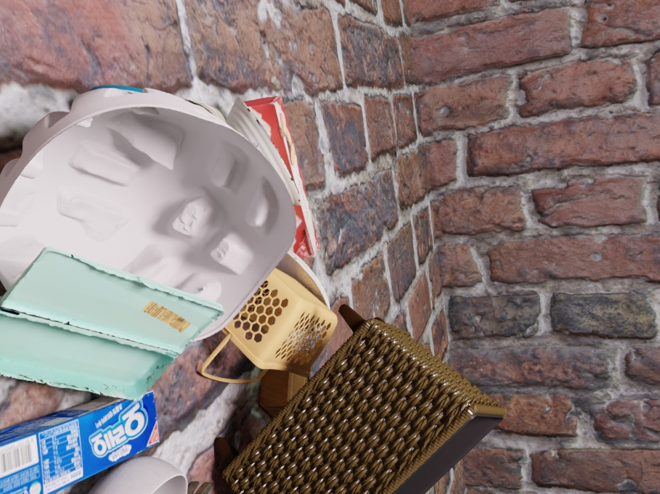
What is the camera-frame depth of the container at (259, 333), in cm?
92.7
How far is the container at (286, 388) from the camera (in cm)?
105.6
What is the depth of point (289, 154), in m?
1.056
